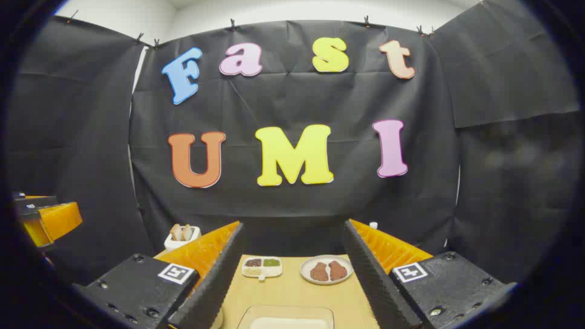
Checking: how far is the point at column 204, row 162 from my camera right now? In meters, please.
0.858 meters.

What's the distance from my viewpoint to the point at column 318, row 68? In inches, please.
33.9 inches.

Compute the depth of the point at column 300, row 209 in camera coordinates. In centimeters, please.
87.4 centimeters.

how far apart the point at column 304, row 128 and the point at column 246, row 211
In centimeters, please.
51.9 centimeters.

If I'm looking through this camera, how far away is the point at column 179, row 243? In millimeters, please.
568 millimeters.

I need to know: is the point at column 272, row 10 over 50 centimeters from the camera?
Yes.

